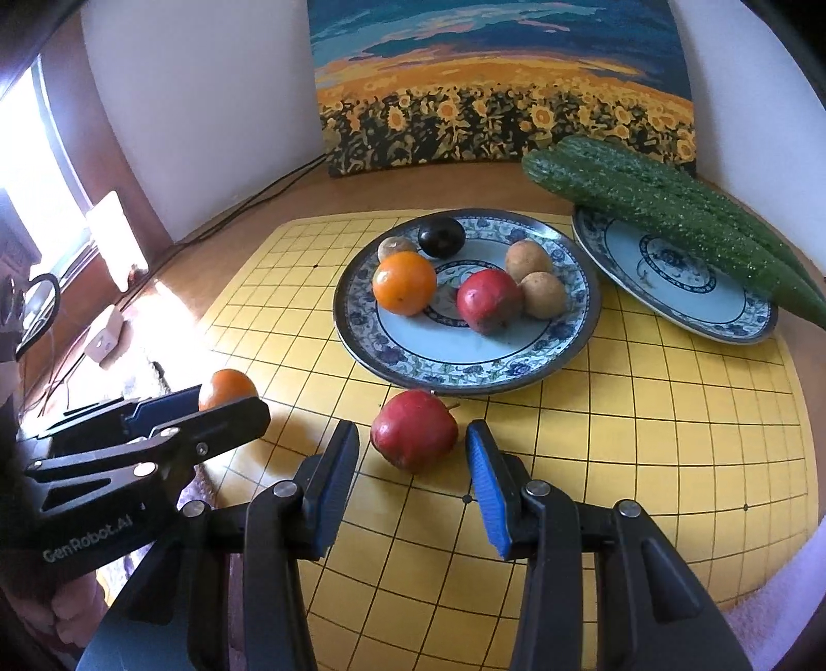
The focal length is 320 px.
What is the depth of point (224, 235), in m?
0.348
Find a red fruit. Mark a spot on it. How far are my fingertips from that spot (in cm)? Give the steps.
Where the fingertips would meet: at (416, 434), depth: about 12.9 cm
Red fruit: at (414, 429), depth: about 10.4 cm
Forward = object depth - fingertip depth = 10.4 - 12.9 = -2.5 cm
Right of the fingertips: about -0.1 cm
Down from the fingertips: about -0.9 cm
Straight-line distance = sqrt(forward^2 + right^2 + down^2) = sqrt((-2.5)^2 + (-0.1)^2 + (-0.9)^2) = 2.7 cm
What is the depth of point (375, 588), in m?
0.095
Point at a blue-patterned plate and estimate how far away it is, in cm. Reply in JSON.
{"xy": [428, 350], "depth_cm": 15.7}
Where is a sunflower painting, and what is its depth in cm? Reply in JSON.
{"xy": [426, 80], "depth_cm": 27.6}
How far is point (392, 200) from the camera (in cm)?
29.0
